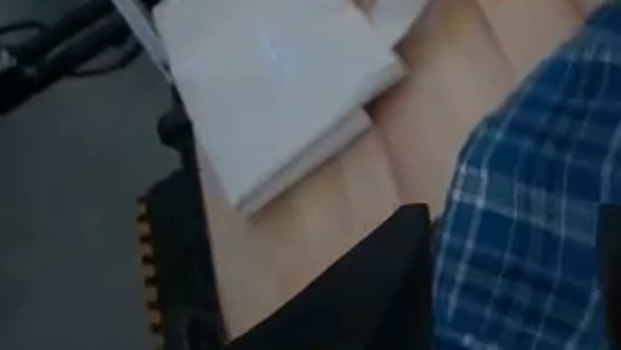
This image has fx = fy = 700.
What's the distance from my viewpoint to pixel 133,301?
2.034 meters

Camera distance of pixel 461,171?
0.474 meters

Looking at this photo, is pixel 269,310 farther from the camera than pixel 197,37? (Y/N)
N

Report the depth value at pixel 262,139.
0.683 meters

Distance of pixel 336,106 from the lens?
0.648 meters

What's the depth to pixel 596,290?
0.389 meters

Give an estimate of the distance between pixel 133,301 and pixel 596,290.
1.779 meters

